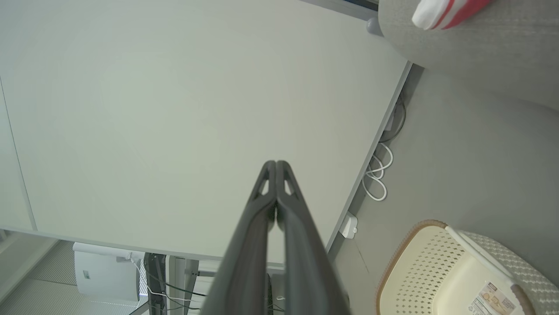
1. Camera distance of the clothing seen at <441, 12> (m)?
0.170 meters
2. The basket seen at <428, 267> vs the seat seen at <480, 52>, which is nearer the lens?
the seat
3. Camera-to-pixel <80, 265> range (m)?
0.913 meters
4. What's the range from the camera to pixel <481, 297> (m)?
0.392 meters
